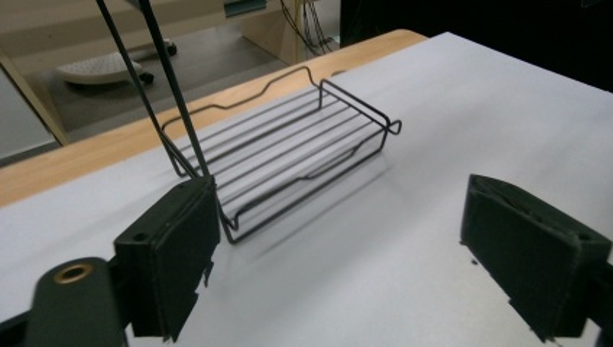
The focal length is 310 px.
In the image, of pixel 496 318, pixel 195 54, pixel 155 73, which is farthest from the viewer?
pixel 195 54

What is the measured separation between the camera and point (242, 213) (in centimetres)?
29.4

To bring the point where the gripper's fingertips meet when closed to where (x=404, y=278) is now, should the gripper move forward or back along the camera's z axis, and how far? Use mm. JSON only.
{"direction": "forward", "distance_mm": 139}

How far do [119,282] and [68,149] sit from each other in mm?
414

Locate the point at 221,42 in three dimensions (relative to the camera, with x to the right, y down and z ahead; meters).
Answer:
(-0.542, -0.835, 1.993)

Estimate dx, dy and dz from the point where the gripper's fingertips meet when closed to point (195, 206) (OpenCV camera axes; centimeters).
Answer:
(-3.8, 0.1, -3.5)

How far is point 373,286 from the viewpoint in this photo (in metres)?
0.25

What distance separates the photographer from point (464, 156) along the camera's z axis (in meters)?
0.36

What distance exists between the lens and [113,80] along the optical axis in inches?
60.18

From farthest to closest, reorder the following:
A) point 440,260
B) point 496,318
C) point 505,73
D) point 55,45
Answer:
1. point 55,45
2. point 505,73
3. point 440,260
4. point 496,318

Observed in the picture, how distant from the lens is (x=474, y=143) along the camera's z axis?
37.4cm

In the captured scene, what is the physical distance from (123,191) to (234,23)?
2.20 metres

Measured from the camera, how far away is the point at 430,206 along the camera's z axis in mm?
306

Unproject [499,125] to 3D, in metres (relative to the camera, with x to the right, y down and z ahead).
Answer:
(0.247, -0.063, 0.401)

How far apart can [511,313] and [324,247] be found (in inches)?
5.86

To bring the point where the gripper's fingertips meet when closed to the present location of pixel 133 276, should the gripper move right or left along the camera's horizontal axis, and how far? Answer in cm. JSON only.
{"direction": "left", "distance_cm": 4.5}

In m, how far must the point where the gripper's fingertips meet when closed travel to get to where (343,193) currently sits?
0.20

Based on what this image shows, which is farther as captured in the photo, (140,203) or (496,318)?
(140,203)

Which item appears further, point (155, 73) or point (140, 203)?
point (155, 73)

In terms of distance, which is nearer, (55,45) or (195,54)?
(55,45)

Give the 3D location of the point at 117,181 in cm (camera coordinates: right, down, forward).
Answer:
(-19.6, 0.8, 32.3)

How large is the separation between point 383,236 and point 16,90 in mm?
1342

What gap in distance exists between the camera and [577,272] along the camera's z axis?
0.198 feet

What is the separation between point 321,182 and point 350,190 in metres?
0.03

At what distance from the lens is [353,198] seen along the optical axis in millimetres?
312

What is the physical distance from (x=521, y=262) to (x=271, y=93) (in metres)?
0.44

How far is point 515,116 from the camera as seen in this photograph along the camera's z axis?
0.41 meters
